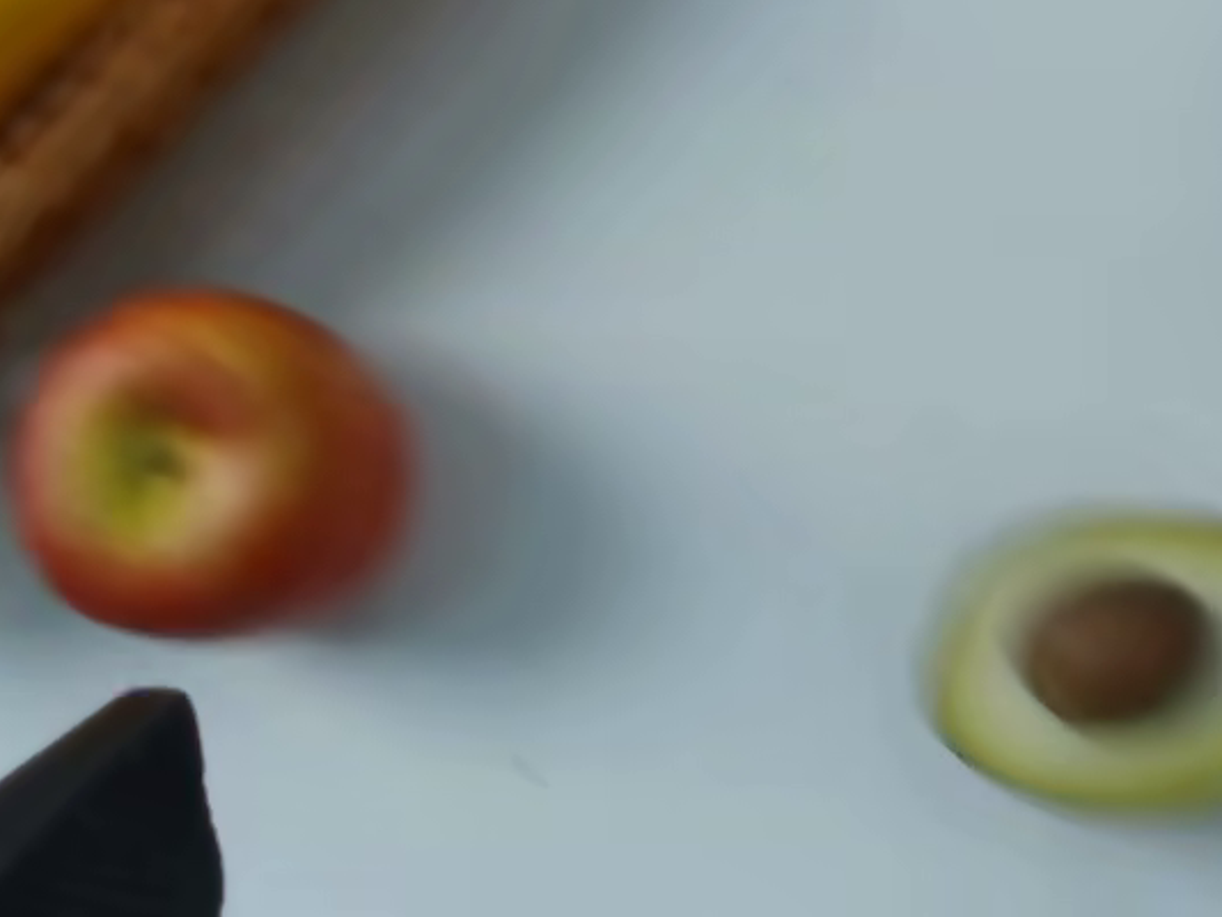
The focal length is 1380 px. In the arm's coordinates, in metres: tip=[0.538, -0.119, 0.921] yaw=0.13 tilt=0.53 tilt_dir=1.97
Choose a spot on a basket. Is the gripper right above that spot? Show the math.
Basket: pixel (65, 150)
Going straight down, the gripper lands at: (854, 607)
Offset right in the picture ≈ -0.183 m
Offset up in the picture ≈ 0.111 m
Picture right, in the arm's axes = (cos(yaw), sin(yaw)) = (cos(0.13), sin(0.13)) = (0.992, 0.130)
Picture up, in the arm's axes = (-sin(yaw), cos(yaw)) = (-0.130, 0.992)
Move = offset right * picture right + offset up * picture up = -0.183 * (0.992, 0.130) + 0.111 * (-0.130, 0.992) = (-0.196, 0.086) m
Target = tip + move = (0.538, -0.119) + (-0.196, 0.086) = (0.342, -0.033) m
Length of the move = sqrt((-0.196)^2 + 0.086^2) = 0.214 m
Lined up (within 0.02 m)? 0.214 >= 0.02, so no
